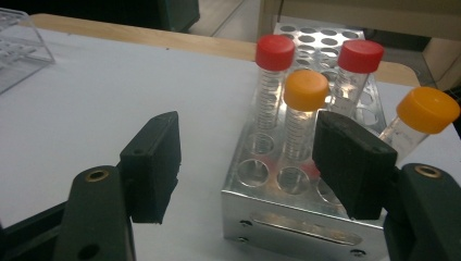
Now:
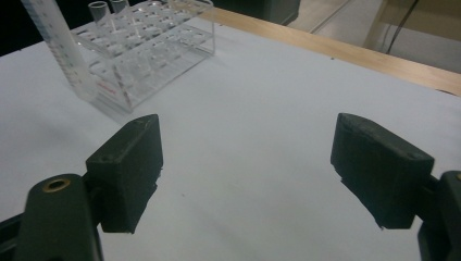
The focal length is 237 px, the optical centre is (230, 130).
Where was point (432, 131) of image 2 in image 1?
[231, 91]
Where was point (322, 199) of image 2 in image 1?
hidden
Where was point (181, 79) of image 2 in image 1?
[13, 91]
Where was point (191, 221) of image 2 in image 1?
out of view
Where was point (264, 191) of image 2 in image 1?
[77, 167]
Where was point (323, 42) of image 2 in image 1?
[172, 37]
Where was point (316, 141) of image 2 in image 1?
[135, 118]
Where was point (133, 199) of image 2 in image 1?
on the gripper
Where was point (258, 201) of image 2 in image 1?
[69, 176]
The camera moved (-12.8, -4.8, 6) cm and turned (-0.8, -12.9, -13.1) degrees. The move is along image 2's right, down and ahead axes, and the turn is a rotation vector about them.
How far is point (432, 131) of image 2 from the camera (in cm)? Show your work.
Same point in image 1: (231, 91)
Lens distortion: small
Corrected for the turn = (231, 91) rotated by (0.8, 12.9, 13.1) degrees = (295, 94)
Parallax in x = 295 − 432 = -137 px
Pixels from centre = 295 − 230 = 65 px
Depth = (focal length × move right − pixels from centre × move ahead) ÷ parallax = (237 × (-12.8) − 65 × 6) ÷ (-137) = (-3033.6 − 390) ÷ (-137) = -3423.6 ÷ (-137) = 25.0 cm
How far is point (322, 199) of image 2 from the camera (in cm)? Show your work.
Same point in image 1: hidden, so can't triangulate
Estimated depth ≈ 19.5 cm
